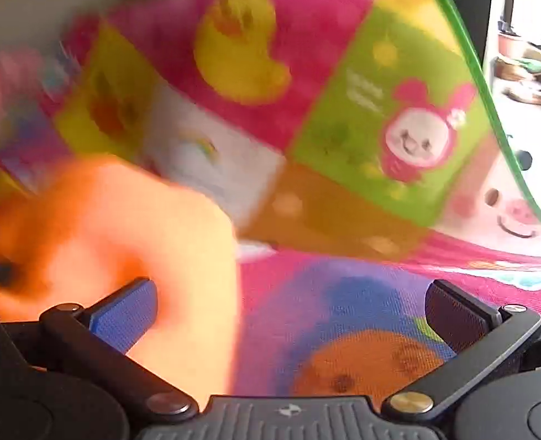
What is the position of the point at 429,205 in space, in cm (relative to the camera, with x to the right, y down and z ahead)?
(18.5, -1.5, 45.6)

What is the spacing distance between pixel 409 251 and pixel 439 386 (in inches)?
15.43

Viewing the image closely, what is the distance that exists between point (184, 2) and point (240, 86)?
13.5 cm

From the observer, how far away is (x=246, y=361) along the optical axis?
21.1cm

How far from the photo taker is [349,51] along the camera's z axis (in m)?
0.386

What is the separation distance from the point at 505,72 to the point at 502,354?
2.907 meters

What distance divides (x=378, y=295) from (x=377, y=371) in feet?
0.168

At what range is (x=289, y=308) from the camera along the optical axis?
234 millimetres

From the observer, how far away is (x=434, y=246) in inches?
16.94

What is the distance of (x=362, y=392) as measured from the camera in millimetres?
191

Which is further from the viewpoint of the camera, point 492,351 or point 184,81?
point 184,81

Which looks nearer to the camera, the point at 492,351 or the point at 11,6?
the point at 492,351

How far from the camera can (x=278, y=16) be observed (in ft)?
1.265

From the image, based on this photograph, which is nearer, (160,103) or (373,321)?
(373,321)

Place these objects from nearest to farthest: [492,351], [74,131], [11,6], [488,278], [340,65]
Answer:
[492,351] < [488,278] < [340,65] < [74,131] < [11,6]

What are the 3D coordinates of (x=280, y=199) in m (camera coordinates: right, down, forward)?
(0.012, -0.024, 0.486)

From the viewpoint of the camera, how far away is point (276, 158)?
0.465 metres

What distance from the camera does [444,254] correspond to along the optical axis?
16.39 inches

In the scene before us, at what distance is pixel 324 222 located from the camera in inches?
18.80

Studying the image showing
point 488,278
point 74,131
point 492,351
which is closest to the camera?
point 492,351

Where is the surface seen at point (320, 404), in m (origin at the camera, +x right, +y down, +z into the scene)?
(0.007, 0.029, 0.059)

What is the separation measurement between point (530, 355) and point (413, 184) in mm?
397

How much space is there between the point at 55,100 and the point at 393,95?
1.780 feet
